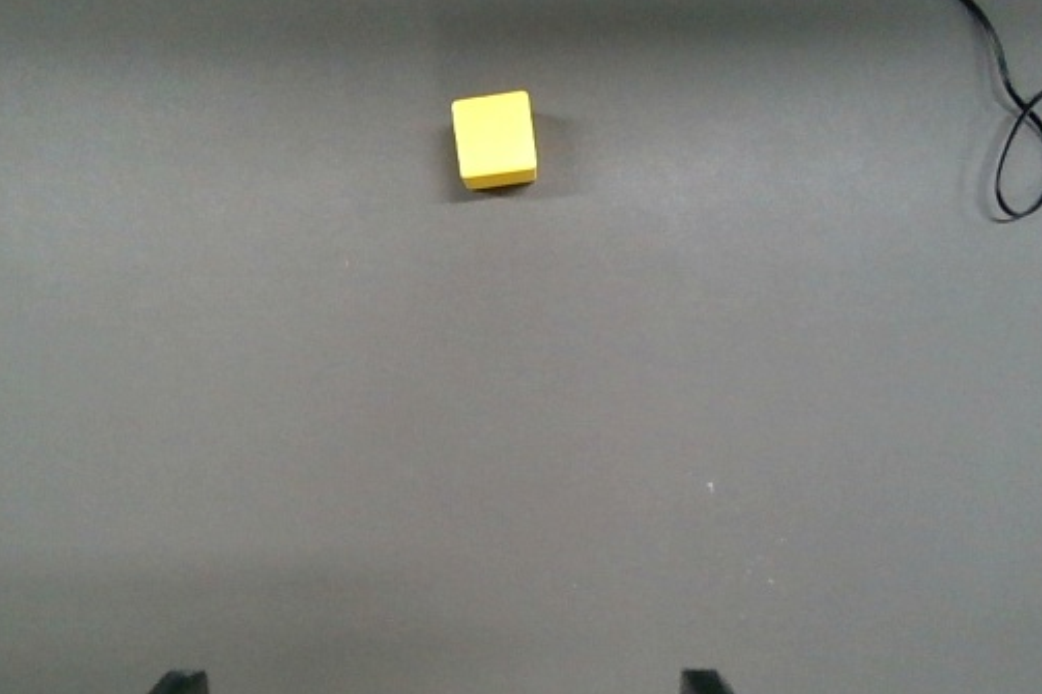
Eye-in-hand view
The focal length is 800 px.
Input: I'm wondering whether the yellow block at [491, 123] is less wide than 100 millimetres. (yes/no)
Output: Yes
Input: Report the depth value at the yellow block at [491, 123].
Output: I'd say 51.9 centimetres.
